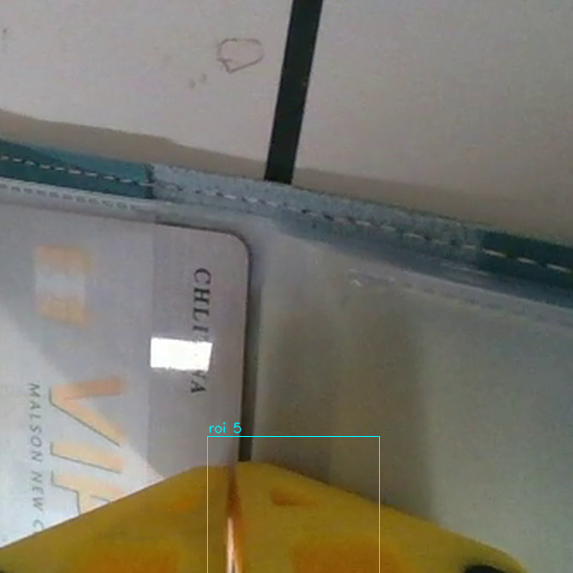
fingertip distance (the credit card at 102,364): 1.0 inches
